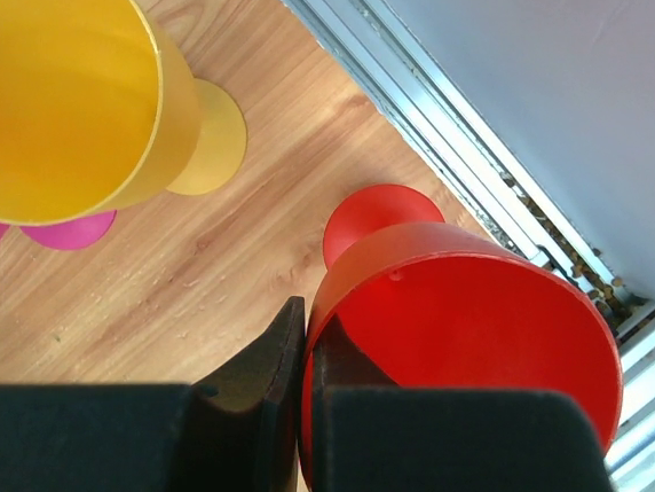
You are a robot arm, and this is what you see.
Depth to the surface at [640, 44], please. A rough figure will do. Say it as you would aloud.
one hundred sixty-seven millimetres
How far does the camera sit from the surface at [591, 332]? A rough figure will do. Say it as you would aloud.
one hundred sixteen millimetres
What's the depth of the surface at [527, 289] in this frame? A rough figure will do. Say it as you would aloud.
one hundred thirty-nine millimetres
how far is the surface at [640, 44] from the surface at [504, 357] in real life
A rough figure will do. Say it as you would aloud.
one hundred twenty-nine millimetres
